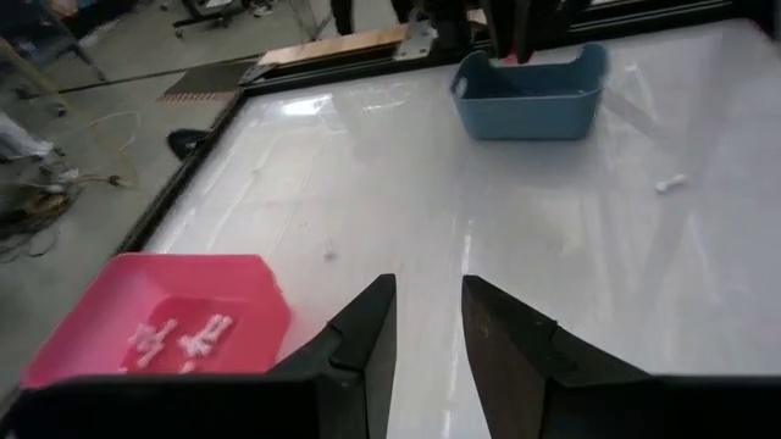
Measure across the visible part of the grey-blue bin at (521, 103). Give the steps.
Physical size ~ 13.8 cm
Edge pixels: (455, 101), (602, 90)
Apparent size = sqrt((602 - 455)**2 + (101 - 90)**2) = 147 px
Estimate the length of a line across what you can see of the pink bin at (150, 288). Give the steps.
Physical size ~ 19.5 cm
Edge pixels: (61, 322), (287, 306)
Apparent size = sqrt((287 - 61)**2 + (322 - 306)**2) = 227 px
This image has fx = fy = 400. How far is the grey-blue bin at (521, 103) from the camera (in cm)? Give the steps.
Depth = focal length * physical size / apparent size = 400 * 13.8 / 147 = 37.6 cm
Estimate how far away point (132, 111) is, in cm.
306.7
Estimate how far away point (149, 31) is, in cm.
446.0
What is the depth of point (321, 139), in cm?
53.9
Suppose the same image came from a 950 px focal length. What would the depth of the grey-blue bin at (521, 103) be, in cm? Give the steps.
Depth = focal length * physical size / apparent size = 950 * 13.8 / 147 = 89.2 cm
